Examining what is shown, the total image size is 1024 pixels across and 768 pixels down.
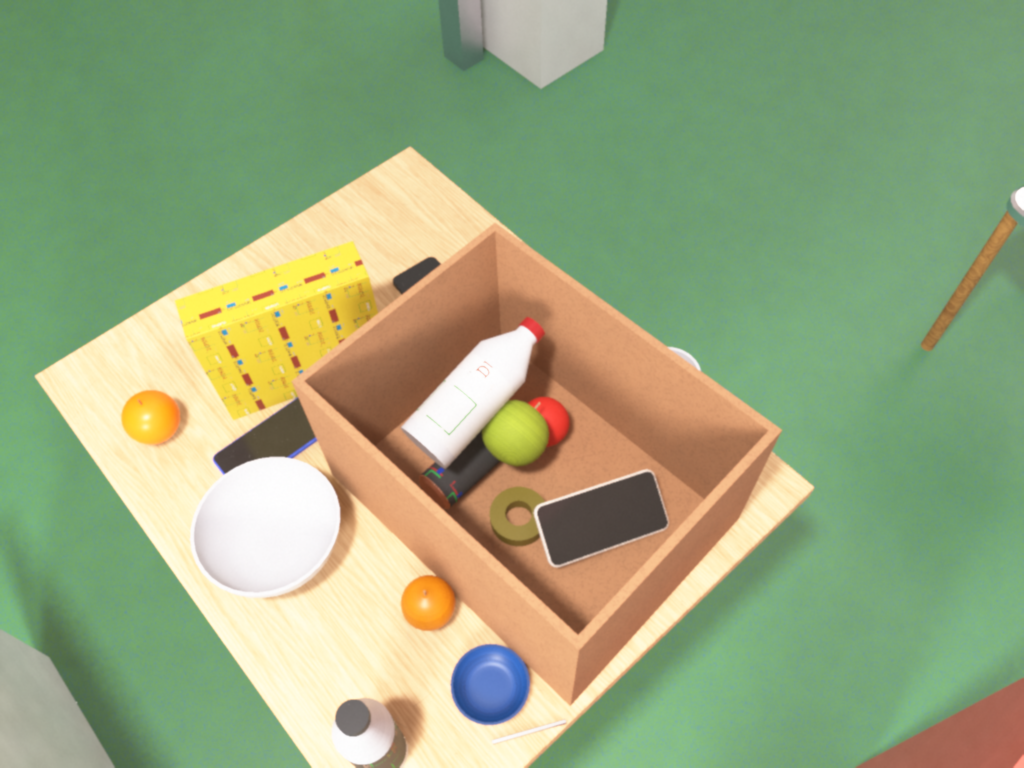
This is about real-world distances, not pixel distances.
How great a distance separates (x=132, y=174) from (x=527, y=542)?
1794mm

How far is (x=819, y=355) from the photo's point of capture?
6.511 ft

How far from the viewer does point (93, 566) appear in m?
1.76

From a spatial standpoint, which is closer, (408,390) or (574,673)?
(574,673)

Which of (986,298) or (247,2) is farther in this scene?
(247,2)

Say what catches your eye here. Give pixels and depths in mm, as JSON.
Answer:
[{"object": "phone", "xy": [601, 518], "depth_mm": 1035}]

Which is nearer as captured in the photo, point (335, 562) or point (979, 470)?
point (335, 562)

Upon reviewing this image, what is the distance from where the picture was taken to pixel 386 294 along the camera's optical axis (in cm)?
125.7

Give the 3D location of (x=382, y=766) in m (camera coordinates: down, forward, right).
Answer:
(0.371, 0.862, -0.125)

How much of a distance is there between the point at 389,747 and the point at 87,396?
650 millimetres

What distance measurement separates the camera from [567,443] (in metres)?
1.12

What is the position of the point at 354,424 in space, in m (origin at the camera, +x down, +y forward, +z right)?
(0.048, 1.055, -0.187)

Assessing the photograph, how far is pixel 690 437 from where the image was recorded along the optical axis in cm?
100.4

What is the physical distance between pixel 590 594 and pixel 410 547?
0.21 meters

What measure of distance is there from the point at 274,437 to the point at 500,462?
0.29m

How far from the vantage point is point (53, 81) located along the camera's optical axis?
2533 mm

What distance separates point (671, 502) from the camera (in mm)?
1076

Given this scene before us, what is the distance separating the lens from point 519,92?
8.089ft
